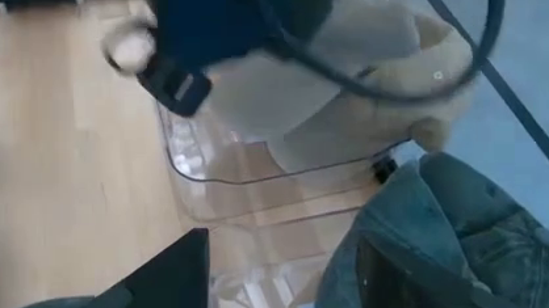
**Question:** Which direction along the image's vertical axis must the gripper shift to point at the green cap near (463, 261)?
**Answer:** down

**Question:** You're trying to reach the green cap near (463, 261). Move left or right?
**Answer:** right

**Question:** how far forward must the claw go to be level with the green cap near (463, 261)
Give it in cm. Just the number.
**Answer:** 18.0

